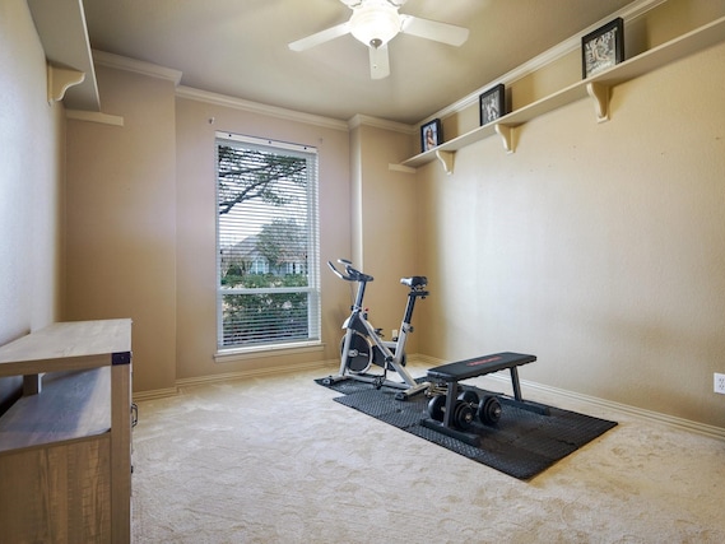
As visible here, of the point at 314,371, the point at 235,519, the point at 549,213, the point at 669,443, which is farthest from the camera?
the point at 314,371

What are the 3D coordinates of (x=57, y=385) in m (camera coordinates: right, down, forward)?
(-1.42, 0.53, 1.90)

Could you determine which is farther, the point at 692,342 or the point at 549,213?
the point at 549,213

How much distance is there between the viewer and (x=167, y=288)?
3.59 metres

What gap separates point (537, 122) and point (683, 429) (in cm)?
261

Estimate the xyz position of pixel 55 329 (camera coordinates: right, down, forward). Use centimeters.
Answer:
(-165, 31, 220)

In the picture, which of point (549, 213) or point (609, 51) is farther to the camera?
point (549, 213)

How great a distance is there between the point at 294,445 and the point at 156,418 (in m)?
1.22

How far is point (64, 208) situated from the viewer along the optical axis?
125 inches

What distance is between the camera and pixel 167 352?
3581 mm

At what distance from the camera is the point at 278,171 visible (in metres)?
4.43

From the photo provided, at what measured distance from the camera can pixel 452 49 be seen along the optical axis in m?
3.26

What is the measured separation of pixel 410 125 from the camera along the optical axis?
5022mm

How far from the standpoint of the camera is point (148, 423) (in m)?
2.88

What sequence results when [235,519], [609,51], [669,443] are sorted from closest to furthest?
[235,519] < [669,443] < [609,51]

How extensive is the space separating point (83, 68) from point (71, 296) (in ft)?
5.58

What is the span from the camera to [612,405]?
295cm

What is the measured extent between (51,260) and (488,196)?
3.67m

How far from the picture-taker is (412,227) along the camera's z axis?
501cm

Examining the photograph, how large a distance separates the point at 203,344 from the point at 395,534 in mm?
2918

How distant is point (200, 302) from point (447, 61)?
3.20 meters

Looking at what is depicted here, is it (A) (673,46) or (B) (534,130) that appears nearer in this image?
(A) (673,46)

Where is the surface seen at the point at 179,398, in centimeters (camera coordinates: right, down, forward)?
(-158, 109, 349)
